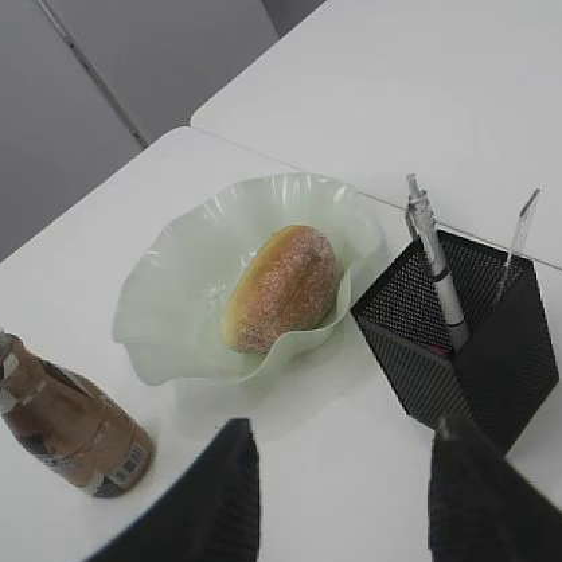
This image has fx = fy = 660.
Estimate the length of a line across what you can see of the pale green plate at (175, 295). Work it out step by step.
Real size ≈ 20.6 cm
Opposite edges: (129, 355), (362, 211)
Apparent size = √((362 - 129)² + (355 - 211)²) = 274 px
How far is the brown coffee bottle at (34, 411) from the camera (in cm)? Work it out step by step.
Real size ≈ 5.1 cm
Opposite edges: (14, 438), (65, 370)
Apparent size = √((65 - 14)² + (438 - 370)²) = 85 px
Distance = focal length × real size / apparent size = 660 × 5.1 / 85 = 39.6 cm
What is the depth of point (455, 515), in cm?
9.8
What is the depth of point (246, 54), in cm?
149.0
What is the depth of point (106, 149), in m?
1.352
